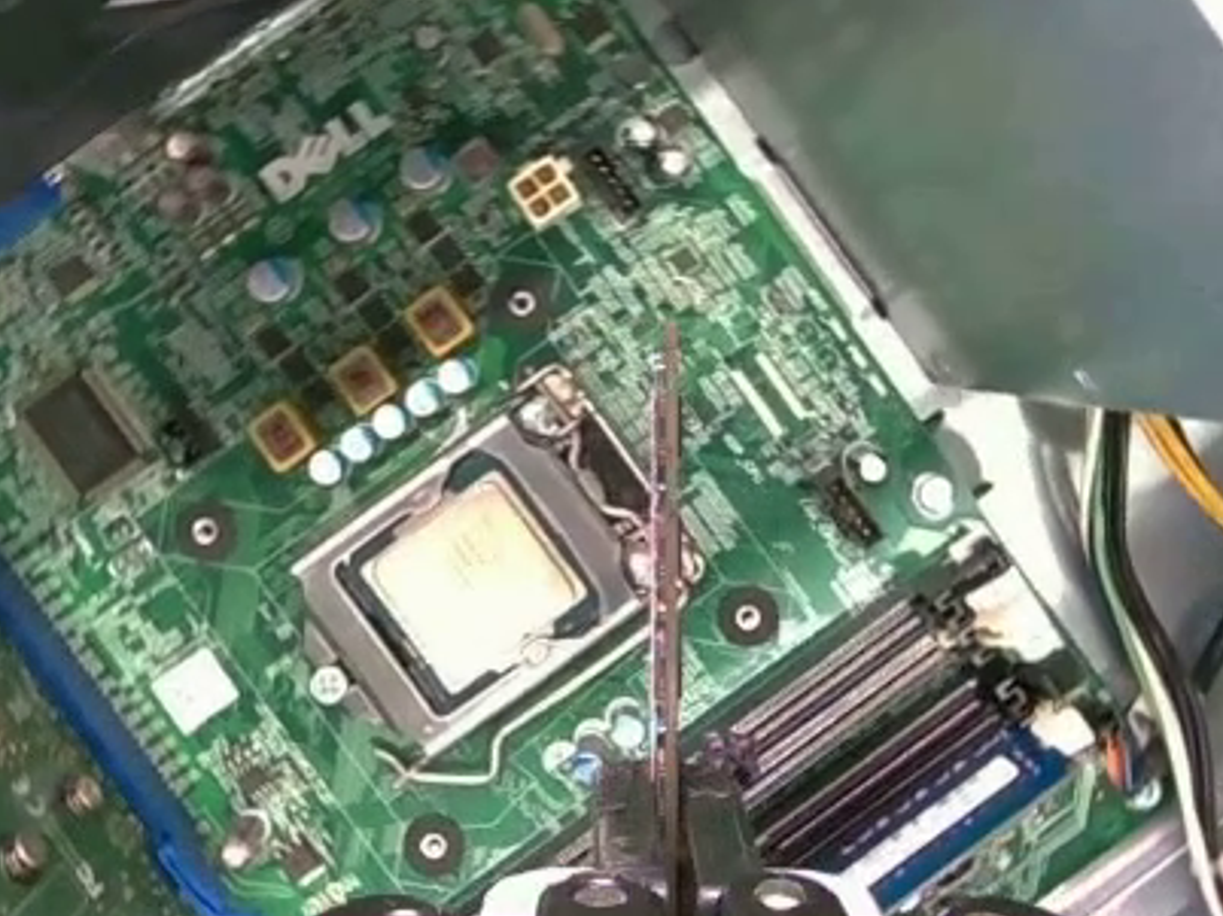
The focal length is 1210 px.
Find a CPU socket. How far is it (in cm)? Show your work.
Location: (479, 579)
Endpoints: (351, 675), (631, 465)
Apparent size = √((631 - 351)² + (675 - 465)²) = 350 px
True size ≈ 6.6 cm
Depth = focal length × true size / apparent size = 1210 × 6.6 / 350 = 22.8 cm
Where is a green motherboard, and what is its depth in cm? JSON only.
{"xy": [281, 391], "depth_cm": 23.4}
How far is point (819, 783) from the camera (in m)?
0.232
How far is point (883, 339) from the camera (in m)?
0.246
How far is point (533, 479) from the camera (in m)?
0.230
